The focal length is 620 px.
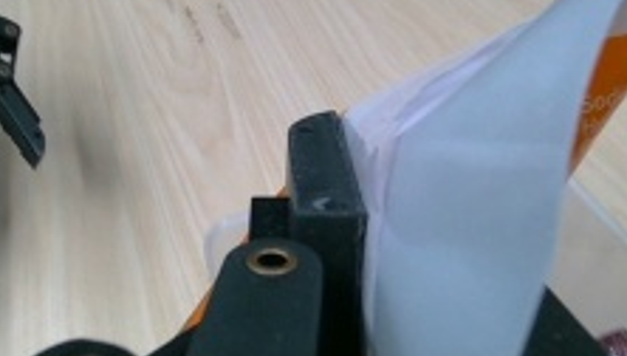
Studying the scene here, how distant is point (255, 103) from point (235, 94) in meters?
0.016

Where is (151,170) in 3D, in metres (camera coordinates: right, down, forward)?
(-0.094, -0.004, 0.353)

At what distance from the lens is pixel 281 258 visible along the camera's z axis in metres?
0.074

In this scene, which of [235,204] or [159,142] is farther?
[159,142]

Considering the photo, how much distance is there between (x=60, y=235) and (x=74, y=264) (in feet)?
0.074

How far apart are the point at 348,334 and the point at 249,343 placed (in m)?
0.026

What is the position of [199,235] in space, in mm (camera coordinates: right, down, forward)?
(-60, 30, 321)

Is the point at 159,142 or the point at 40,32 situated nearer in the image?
the point at 159,142

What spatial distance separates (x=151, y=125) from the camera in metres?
0.377

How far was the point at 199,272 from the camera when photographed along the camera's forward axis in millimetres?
307

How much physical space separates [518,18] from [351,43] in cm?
11.9

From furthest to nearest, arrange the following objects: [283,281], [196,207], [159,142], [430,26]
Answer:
[430,26], [159,142], [196,207], [283,281]

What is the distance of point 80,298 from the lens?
30.0 centimetres

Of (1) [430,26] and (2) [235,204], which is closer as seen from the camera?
(2) [235,204]

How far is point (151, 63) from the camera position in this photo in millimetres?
419

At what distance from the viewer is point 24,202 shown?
1.118 ft

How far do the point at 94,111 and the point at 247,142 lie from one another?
0.354 feet

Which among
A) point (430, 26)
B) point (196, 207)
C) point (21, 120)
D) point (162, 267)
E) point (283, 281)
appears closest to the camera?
point (283, 281)

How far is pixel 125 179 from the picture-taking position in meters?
0.349

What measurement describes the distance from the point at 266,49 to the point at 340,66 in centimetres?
5.5

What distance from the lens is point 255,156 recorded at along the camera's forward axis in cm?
35.7

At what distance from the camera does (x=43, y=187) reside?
34.8 cm

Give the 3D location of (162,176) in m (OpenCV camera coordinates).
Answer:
(-0.087, -0.001, 0.349)
